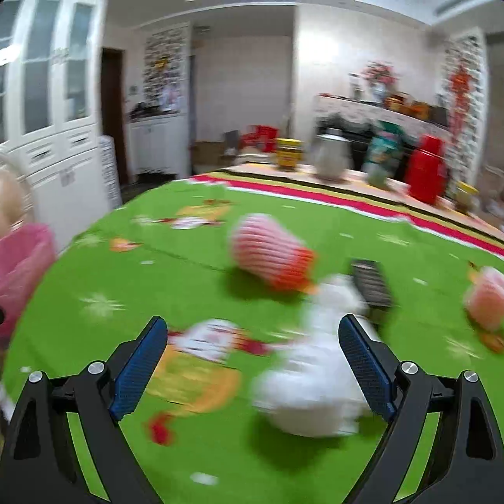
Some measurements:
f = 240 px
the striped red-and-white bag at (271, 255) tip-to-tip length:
10.6 cm
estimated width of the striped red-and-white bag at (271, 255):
6.6 cm
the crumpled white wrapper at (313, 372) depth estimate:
13.4 cm
